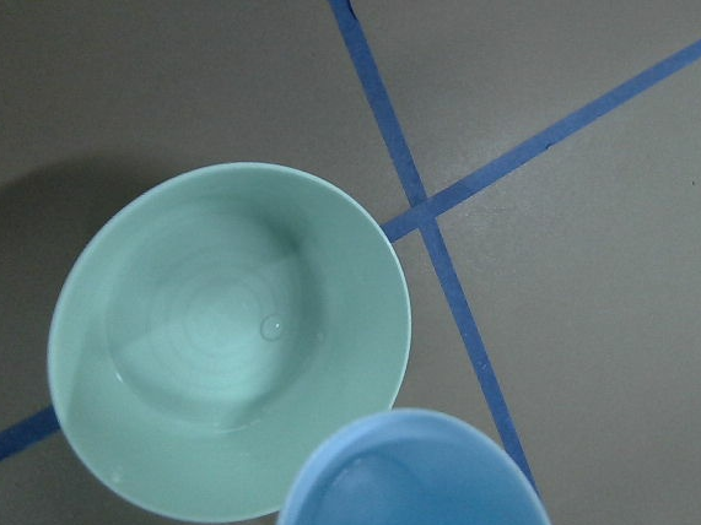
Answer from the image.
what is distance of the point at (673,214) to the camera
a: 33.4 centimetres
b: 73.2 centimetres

a

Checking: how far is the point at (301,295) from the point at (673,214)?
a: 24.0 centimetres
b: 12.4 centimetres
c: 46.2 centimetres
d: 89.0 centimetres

a

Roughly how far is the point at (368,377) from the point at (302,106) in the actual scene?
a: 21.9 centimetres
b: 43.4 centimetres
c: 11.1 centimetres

c

